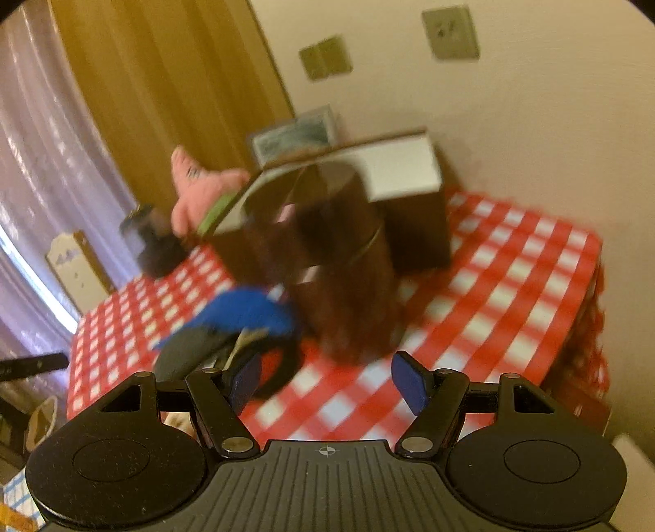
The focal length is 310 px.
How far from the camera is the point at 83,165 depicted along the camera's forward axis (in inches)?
41.60

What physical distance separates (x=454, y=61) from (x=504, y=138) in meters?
0.14

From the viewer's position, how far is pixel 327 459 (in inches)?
2.27

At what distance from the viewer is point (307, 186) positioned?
0.22 meters

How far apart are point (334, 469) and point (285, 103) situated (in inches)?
35.78

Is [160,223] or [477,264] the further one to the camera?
[160,223]

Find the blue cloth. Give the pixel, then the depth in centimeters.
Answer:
(242,315), 36.0 centimeters

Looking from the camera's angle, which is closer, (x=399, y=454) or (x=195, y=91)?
(x=399, y=454)

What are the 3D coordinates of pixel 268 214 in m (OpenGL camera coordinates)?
(-0.041, 0.048, -0.209)

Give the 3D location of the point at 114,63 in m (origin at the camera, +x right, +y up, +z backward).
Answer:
(-0.508, 0.522, -0.453)

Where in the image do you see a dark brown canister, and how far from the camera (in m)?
(340, 261), 0.224 m

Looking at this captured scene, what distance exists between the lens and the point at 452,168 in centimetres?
50.4

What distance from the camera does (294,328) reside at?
14.06 inches

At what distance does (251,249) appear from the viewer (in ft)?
1.37

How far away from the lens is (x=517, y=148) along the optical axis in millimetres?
371

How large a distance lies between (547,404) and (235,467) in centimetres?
8.7

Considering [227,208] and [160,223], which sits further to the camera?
[160,223]

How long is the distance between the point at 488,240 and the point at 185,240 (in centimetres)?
70.4

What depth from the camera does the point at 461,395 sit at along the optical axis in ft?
0.27
